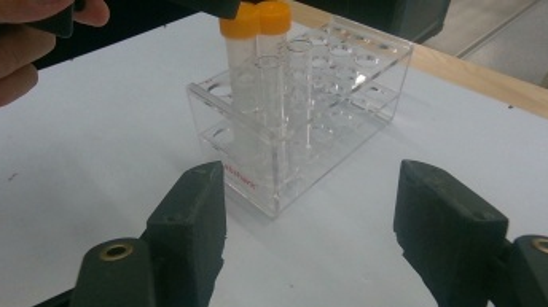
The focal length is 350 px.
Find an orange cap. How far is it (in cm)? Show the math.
Pixel: (242, 27)
Endpoints: (220, 20), (258, 20)
Size in the image = 258 − 220 = 38 px
Real size ≈ 1.9 cm
Distance from the camera = focal length × real size / size in the image = 350 × 1.9 / 38 = 17.5 cm
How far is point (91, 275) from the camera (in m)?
0.063
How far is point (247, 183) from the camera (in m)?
0.240
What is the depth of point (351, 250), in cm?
22.6
